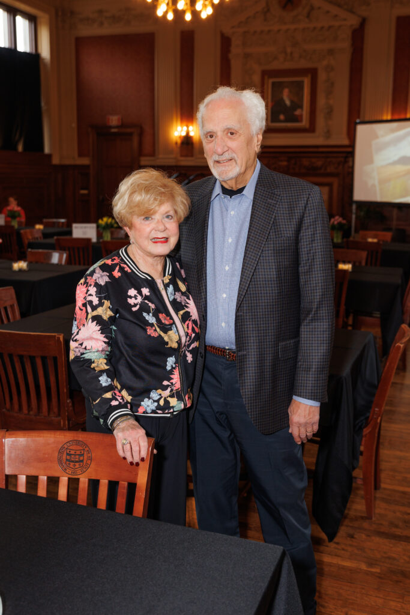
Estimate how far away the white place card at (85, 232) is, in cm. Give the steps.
Endpoints: (71, 232), (96, 232)
Real span ~ 32.4 cm
Apparent span = 96 - 71 = 25 px
Focal length ~ 560 px
Depth = focal length * real span / apparent span = 560 * 32.4 / 25 = 725.8 cm
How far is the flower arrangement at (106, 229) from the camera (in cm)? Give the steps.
Endpoints: (107, 216), (107, 240)
Real span ~ 32.8 cm
Apparent span = 240 - 216 = 24 px
Depth = focal length * real span / apparent span = 560 * 32.8 / 24 = 765.3 cm
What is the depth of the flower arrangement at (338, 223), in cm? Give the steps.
Endpoints: (329, 223), (347, 223)
Real span ~ 23.1 cm
Apparent span = 347 - 329 = 18 px
Depth = focal length * real span / apparent span = 560 * 23.1 / 18 = 718.7 cm
